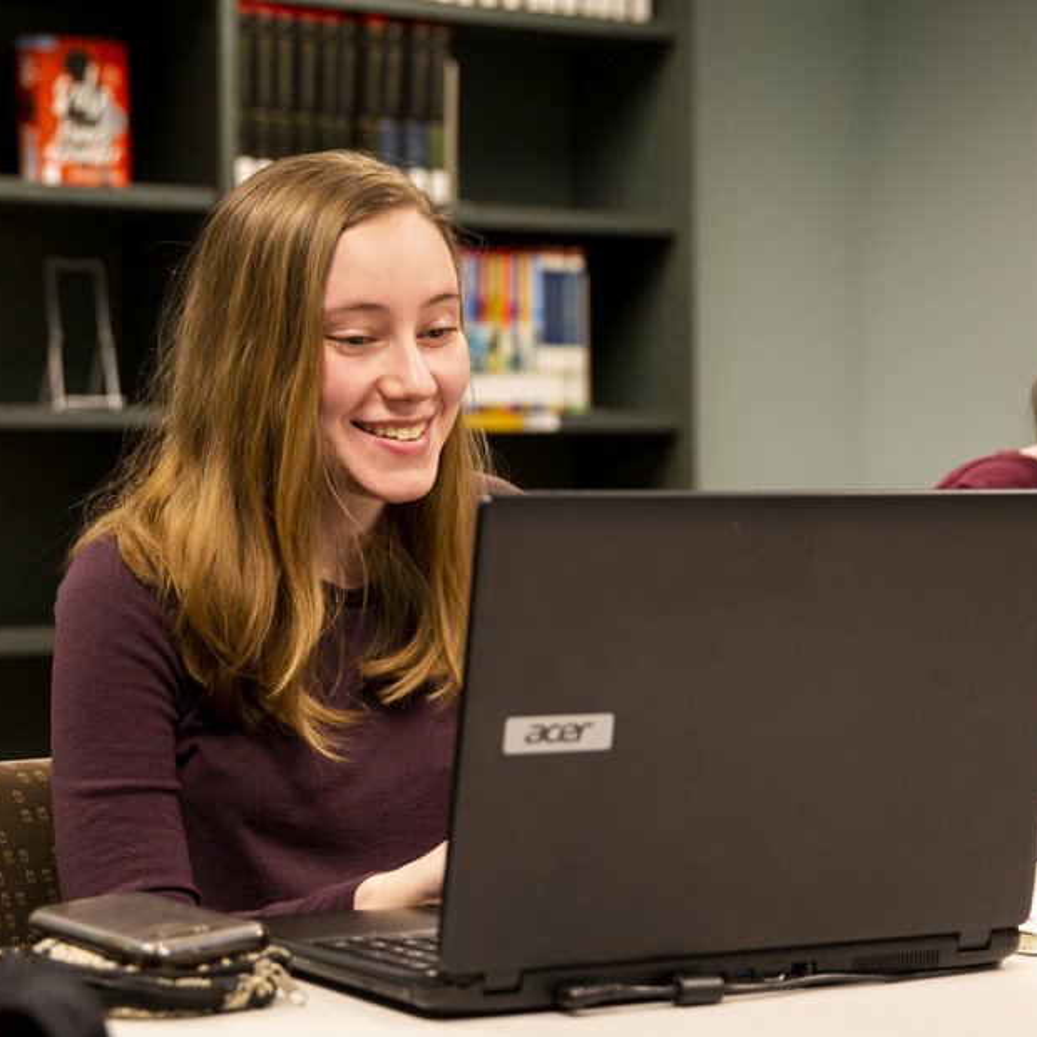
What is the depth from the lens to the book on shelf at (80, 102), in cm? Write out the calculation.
Edge pixels: (72, 35), (72, 187)
True span across the view: about 22.7 cm
Span in pixels = 187 - 35 = 152 px
Focal length: about 2210 px
Depth = focal length * true span / span in pixels = 2210 * 22.7 / 152 = 330.0 cm
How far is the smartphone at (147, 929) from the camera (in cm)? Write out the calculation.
Edge pixels: (31, 929), (265, 930)
True span across the view: about 12.5 cm
Span in pixels = sqrt((265 - 31)^2 + (930 - 929)^2) = 234 px
Depth = focal length * true span / span in pixels = 2210 * 12.5 / 234 = 118.1 cm
